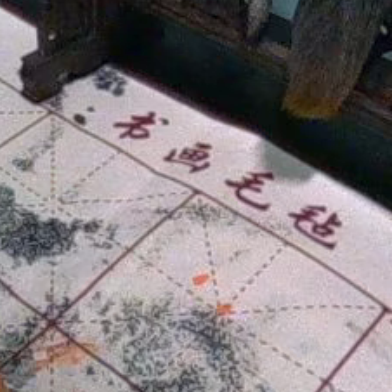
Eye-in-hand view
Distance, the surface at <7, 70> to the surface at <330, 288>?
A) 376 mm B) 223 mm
B
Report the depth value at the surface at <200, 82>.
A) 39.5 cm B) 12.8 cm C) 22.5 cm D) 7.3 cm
A
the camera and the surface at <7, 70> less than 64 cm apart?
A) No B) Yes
B
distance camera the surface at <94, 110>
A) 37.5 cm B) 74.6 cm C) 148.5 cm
A
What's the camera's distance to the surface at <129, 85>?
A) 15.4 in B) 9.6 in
A
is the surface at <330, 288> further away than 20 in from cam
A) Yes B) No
B
